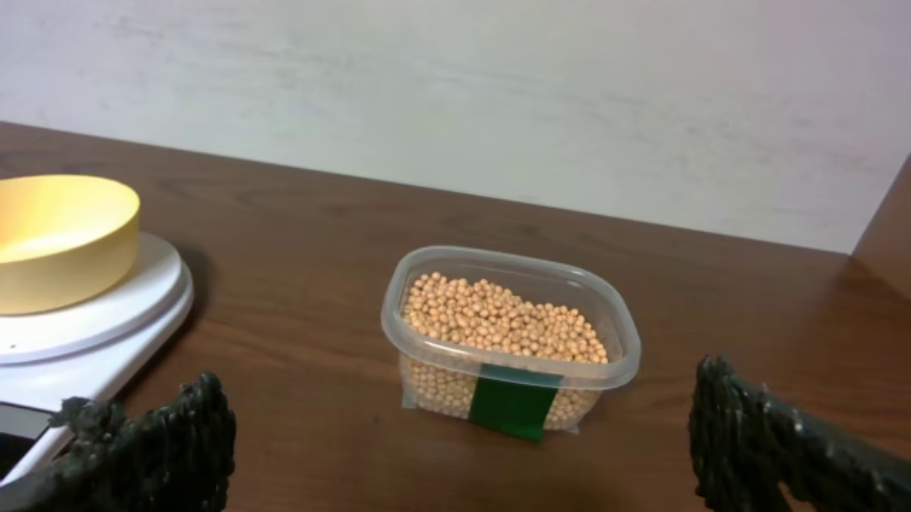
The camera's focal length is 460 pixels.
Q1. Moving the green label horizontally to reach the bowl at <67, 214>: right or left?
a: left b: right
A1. a: left

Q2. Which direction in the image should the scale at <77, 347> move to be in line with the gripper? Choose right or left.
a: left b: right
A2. b: right

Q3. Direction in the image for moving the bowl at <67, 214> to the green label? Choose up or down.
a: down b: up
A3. a: down

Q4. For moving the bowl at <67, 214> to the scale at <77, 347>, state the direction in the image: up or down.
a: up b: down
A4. b: down

